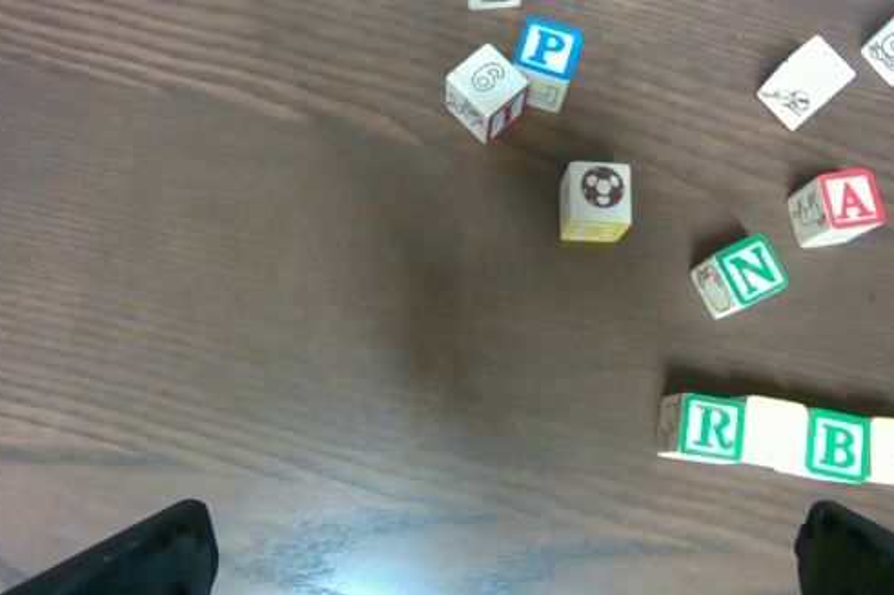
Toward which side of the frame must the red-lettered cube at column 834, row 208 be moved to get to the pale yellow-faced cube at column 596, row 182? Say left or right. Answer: left
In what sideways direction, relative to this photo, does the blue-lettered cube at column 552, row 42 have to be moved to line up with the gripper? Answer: left
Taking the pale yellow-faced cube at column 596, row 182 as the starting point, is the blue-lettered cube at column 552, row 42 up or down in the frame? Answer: up
